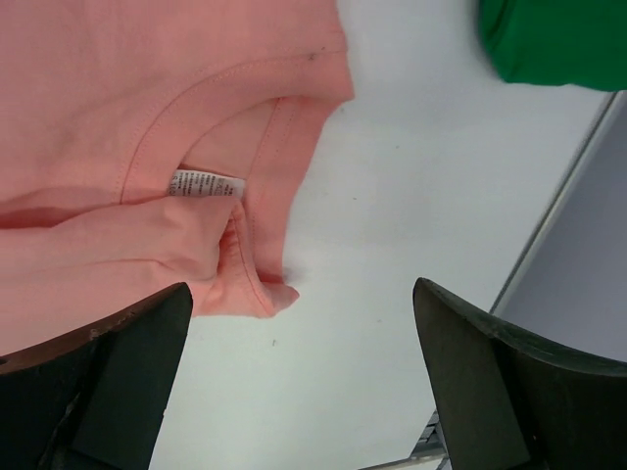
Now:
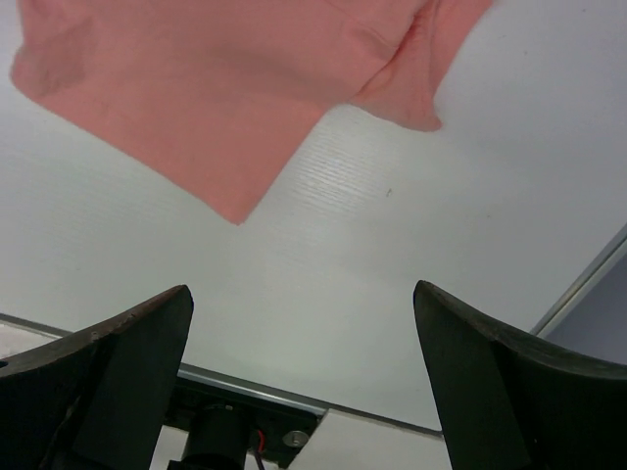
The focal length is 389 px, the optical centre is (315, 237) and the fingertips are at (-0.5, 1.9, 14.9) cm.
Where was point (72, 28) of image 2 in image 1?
out of view
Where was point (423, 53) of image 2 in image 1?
[245, 264]
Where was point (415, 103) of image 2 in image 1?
[257, 306]
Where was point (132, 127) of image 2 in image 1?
out of view
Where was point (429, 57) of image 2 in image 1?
[253, 263]
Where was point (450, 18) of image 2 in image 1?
[264, 204]
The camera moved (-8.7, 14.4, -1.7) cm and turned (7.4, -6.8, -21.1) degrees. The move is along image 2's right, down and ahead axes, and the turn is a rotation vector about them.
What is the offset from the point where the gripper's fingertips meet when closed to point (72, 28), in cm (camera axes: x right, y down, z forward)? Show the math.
Same point in image 1: out of view, so can't triangulate
Depth ≈ 23.7 cm
Right of the camera ≈ -15.1 cm
Down from the camera ≈ -13.0 cm
Offset = (right, down, depth) − fingertips = (-15.1, -13.0, 23.7) − (-0.5, 1.9, 14.9) = (-14.6, -14.9, 8.8) cm
Between the fingers? no
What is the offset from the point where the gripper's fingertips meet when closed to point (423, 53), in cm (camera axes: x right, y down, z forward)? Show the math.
Same point in image 1: (245, 264)
Lens distortion: small
Without the rotation = (245, 264) rotated by (-7.4, 6.8, 21.1) degrees = (276, 295)
Parallax in y = 295 − 53 = 242 px
Pixels from centre = 295 − 237 = 58 px
Depth = (focal length × move down − pixels from centre × move ahead) ÷ parallax = (389 × 14.4 − 58 × (-1.7)) ÷ 242 = (5601.6 − (-98.6)) ÷ 242 = 5700.2 ÷ 242 = 23.6 cm
Right of the camera = (x − centre x) × depth ÷ focal length = (423 − 315) × 23.6 ÷ 389 = 6.6 cm
Down from the camera = (y − centre y) × depth ÷ focal length = (53 − 237) × 23.6 ÷ 389 = -11.2 cm
Offset = (right, down, depth) − fingertips = (6.6, -11.2, 23.6) − (-0.5, 1.9, 14.9) = (7.1, -13.1, 8.7) cm
Between the fingers? no
